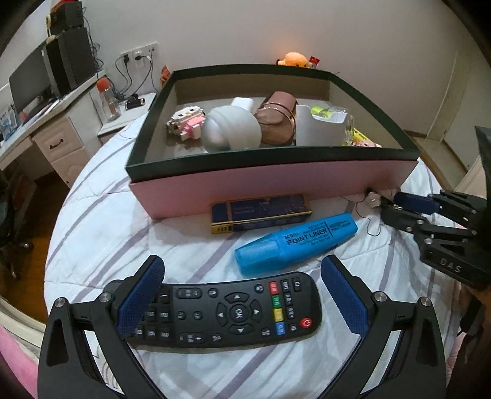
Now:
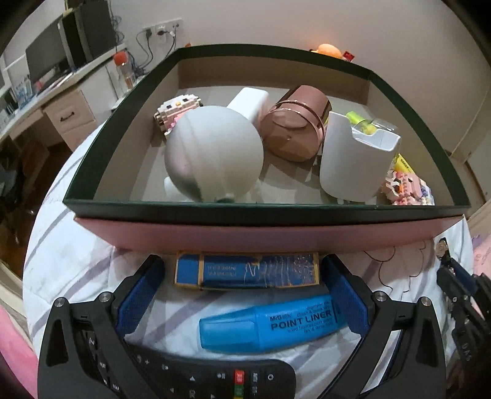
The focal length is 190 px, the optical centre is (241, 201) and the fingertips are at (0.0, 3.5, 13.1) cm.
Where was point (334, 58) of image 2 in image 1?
[299, 67]
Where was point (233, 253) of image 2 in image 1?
[249, 198]
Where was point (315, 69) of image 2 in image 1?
[285, 79]
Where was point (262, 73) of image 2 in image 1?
[244, 86]
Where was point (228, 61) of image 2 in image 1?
[216, 79]
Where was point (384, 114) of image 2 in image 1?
[341, 103]
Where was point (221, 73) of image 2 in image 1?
[210, 89]
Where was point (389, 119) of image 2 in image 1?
[345, 106]
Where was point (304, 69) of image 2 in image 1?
[277, 80]
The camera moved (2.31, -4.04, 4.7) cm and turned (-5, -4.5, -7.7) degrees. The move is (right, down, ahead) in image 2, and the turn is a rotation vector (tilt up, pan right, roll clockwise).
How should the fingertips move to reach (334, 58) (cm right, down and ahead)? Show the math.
Same point in image 1: (299, 67)
Lens distortion: too large to triangulate
Depth by eye: about 17.7 cm
Right of the camera: about 12.6 cm
Down from the camera: about -19.4 cm
From the fingertips = (right, down, depth) - fingertips = (12.6, -19.4, 17.7) - (0.0, 3.5, 13.1) = (12.6, -22.9, 4.6) cm
Between the fingers? no
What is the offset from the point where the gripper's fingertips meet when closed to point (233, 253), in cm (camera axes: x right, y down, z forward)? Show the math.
Same point in image 1: (249, 198)
Lens distortion: small
Corrected for the turn = (249, 198) rotated by (5, 4.5, 7.7) degrees = (266, 183)
Disparity in y = 183 - 253 = -70 px
Pixels from centre = 183 - 201 = -18 px
Depth = (focal length * move down - pixels from centre * move ahead) / disparity = (190 * (-4.04) - (-18) * 4.7) / (-70) = (-767.6 - (-84.6)) / (-70) = -683 / (-70) = 9.8 cm
Right of the camera = (x - centre x) * depth / focal length = (233 - 241) * 9.8 / 190 = -0.4 cm
Down from the camera = (y - centre y) * depth / focal length = (253 - 201) * 9.8 / 190 = 2.7 cm
From the fingertips = (right, down, depth) - fingertips = (-0.4, 2.7, 9.8) - (0.0, 3.5, 13.1) = (-0.4, -0.8, -3.3) cm
Between the fingers? maybe
